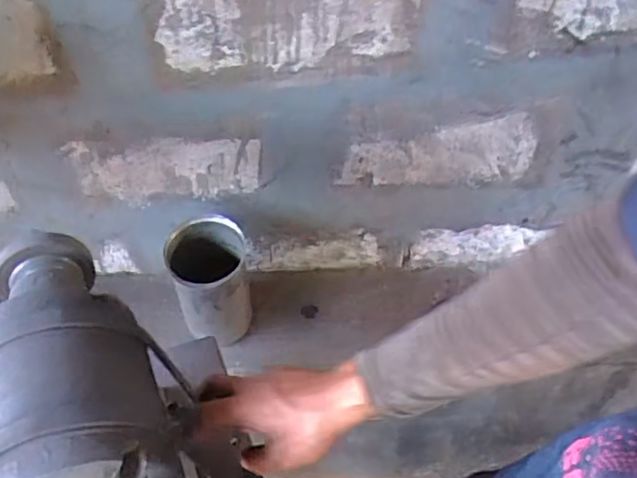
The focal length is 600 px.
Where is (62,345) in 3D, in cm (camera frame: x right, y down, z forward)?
(-19.8, 8.2, 43.4)

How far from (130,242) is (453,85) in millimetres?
583

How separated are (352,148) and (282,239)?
21.7 cm

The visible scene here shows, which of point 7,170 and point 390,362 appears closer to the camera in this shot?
point 390,362

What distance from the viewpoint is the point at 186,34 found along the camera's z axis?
2.569 ft

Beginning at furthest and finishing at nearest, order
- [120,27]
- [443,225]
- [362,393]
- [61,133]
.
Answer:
[443,225] → [61,133] → [120,27] → [362,393]

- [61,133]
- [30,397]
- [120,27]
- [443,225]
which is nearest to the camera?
[30,397]

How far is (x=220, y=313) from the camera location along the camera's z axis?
37.40 inches

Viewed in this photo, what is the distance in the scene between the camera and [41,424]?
38.9cm

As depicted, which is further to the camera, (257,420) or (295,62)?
(295,62)

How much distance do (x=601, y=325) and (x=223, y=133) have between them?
60.7 cm

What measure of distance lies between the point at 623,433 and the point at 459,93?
0.553m

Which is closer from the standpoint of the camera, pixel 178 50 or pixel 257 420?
pixel 257 420

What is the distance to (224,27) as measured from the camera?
0.781 metres

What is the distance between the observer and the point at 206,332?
3.207 ft

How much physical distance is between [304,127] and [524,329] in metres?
0.540

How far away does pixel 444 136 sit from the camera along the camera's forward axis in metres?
0.937

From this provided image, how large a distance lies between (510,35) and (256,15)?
0.321m

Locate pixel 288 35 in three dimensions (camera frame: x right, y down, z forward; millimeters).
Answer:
(-43, -261, 798)

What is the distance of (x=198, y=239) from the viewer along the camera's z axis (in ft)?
3.125

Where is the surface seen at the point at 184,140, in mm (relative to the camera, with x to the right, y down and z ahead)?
(-205, -149, 902)

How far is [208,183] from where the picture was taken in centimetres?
96.5

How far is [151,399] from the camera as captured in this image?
444 millimetres
